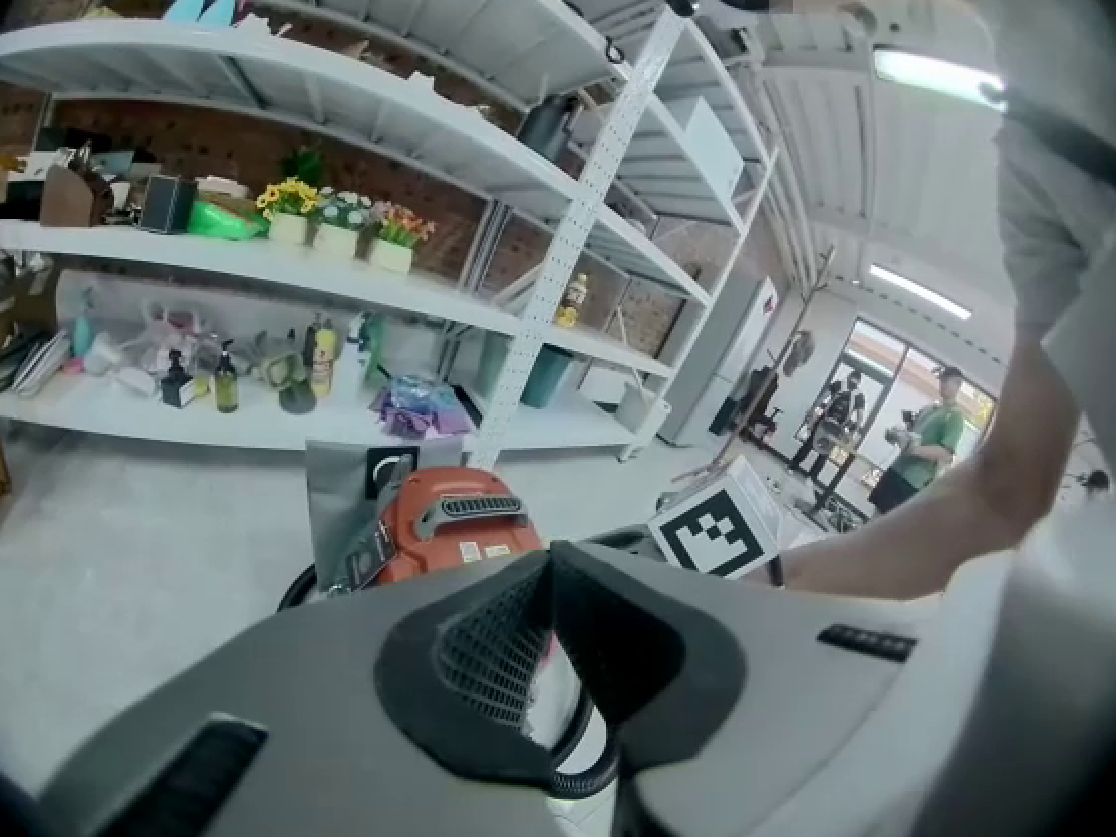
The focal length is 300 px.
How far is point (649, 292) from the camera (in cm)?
213.1
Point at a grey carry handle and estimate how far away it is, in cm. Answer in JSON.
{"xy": [446, 510], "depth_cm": 32.2}
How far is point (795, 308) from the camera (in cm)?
396.0
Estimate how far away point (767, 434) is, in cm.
417.8
